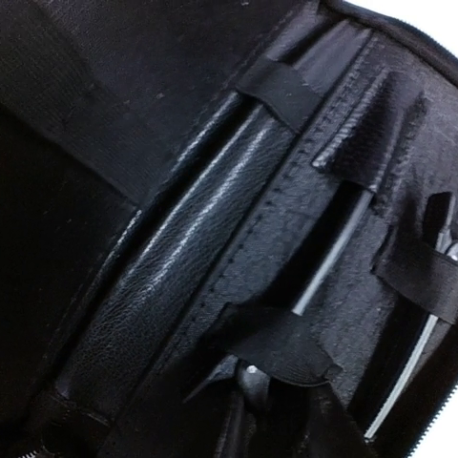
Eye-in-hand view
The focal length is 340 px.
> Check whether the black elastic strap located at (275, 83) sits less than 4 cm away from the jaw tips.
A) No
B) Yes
A
